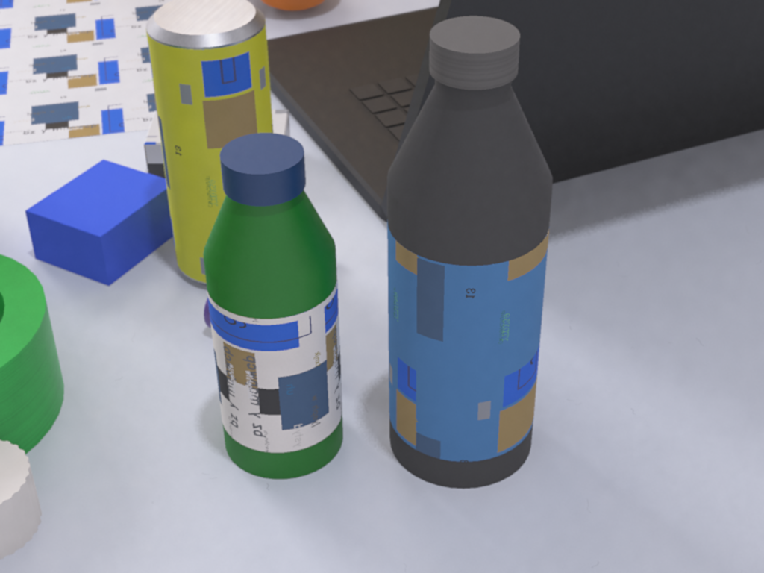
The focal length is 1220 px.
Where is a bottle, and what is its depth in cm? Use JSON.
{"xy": [274, 312], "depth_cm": 44.5}
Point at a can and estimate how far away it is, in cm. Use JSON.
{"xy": [205, 107], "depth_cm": 54.0}
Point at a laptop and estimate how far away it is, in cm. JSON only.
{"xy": [565, 84], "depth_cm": 59.7}
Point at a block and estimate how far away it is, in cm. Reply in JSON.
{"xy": [101, 221], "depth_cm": 59.8}
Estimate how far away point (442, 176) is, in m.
0.41
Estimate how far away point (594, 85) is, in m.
0.61
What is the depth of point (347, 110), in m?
0.73
